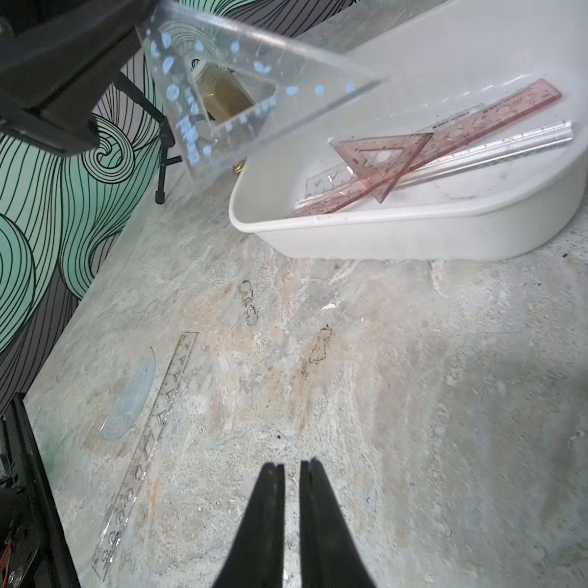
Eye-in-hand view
Question: How big is the gap between the gripper tips and the white box at (518, 223)?
a: 0.102 m
b: 0.147 m
Answer: b: 0.147 m

